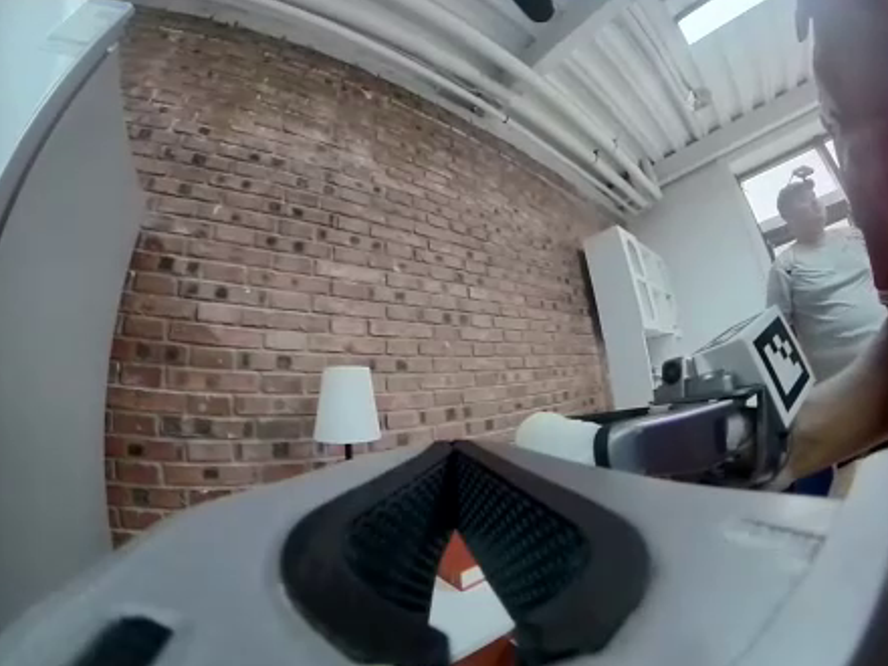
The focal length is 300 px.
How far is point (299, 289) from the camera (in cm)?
85.6
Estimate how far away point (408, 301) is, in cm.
106.4
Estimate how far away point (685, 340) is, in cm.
214.8
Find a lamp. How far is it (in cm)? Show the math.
Pixel: (346, 402)
Edges: (317, 411), (376, 411)
Size in the image = 376 - 317 = 59 px
Physical size ≈ 13.5 cm
Depth = focal length × physical size / size in the image = 300 × 13.5 / 59 = 68.6 cm
